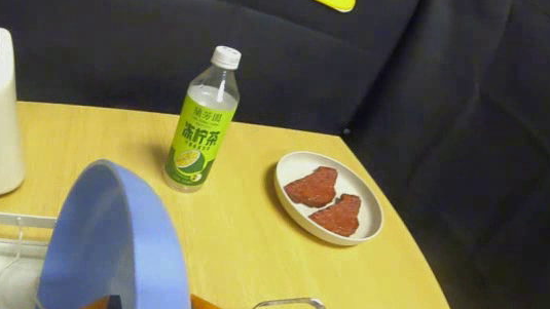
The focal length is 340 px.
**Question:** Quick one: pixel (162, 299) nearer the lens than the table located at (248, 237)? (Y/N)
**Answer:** Y

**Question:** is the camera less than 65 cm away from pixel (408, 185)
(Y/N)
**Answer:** N

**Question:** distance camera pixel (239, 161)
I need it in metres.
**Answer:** The depth of pixel (239, 161) is 0.517 m.

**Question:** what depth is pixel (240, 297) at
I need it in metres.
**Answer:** The range from the camera to pixel (240, 297) is 0.320 m.

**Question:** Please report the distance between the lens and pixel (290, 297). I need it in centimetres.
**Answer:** Relative to the camera, pixel (290, 297) sits at a depth of 34.8 cm.

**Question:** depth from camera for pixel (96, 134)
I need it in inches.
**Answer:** Along the camera's viewing axis, pixel (96, 134) is 16.7 in out.

